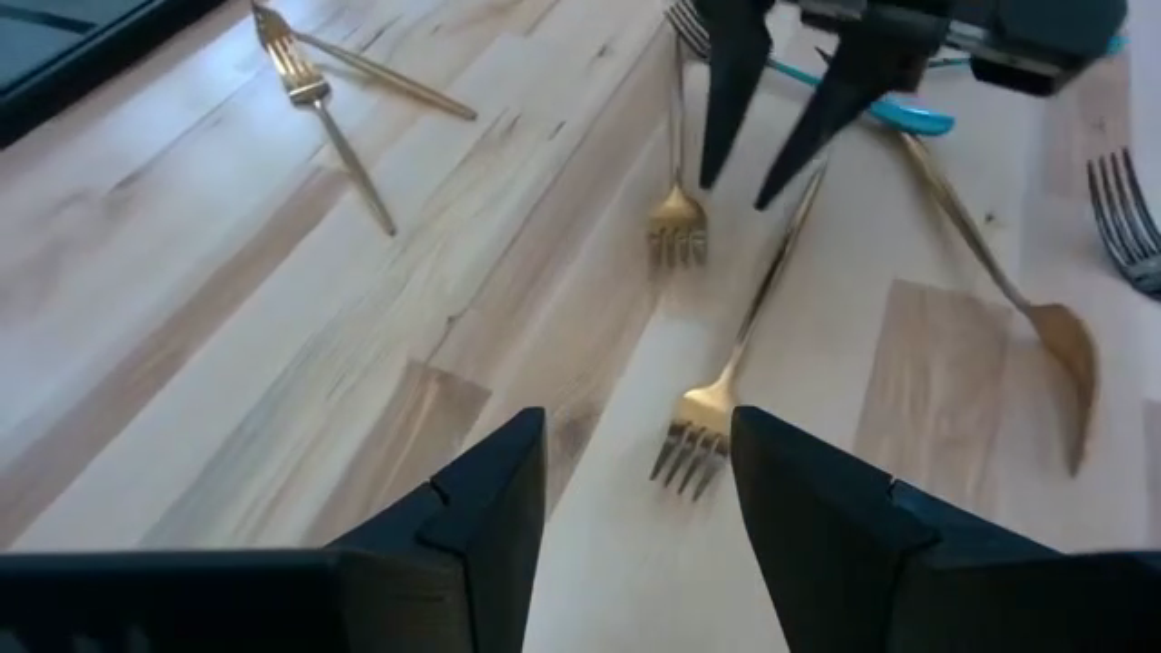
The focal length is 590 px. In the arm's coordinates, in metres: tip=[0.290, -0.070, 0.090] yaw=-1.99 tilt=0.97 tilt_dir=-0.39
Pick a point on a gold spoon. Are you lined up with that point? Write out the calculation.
Gold spoon: pixel (1034, 311)
Where the gripper would land if it went straight down: (634, 571)
Error right in the picture ≈ 0.166 m
Error up in the picture ≈ 0.095 m
Picture right, in the arm's axes = (cos(yaw), sin(yaw)) = (cos(-1.99), sin(-1.99)) = (-0.407, -0.913)
Picture up, in the arm's axes = (-sin(yaw), cos(yaw)) = (0.913, -0.407)
Move = error right × picture right + error up × picture up = 0.166 × (-0.407, -0.913) + 0.095 × (0.913, -0.407) = (0.019, -0.190) m
Goal = tip + move = (0.290, -0.070) + (0.019, -0.190) = (0.309, -0.260) m
Distance to move = √(0.019² + (-0.190)²) = 0.191 m
Lined up (within 0.02 m)? 0.191 ≥ 0.02, so no
